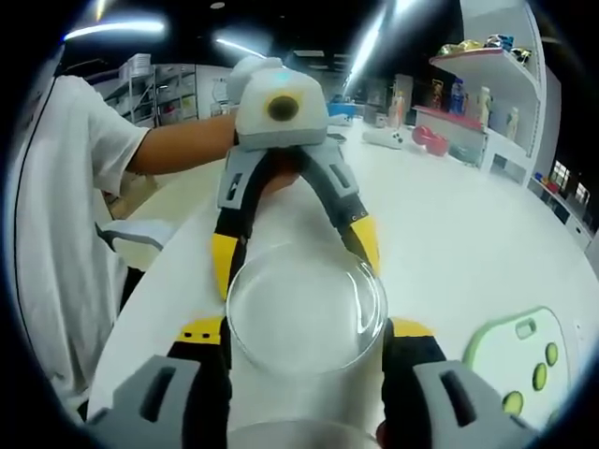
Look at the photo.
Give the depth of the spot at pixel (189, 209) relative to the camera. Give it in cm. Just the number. 176.7
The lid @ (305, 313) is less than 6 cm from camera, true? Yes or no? no
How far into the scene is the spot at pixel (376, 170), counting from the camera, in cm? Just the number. 34.9
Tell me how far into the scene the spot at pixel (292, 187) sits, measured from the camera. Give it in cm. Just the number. 27.7
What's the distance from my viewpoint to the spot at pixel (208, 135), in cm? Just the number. 23.6
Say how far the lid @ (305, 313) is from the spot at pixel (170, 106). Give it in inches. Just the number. 207.2
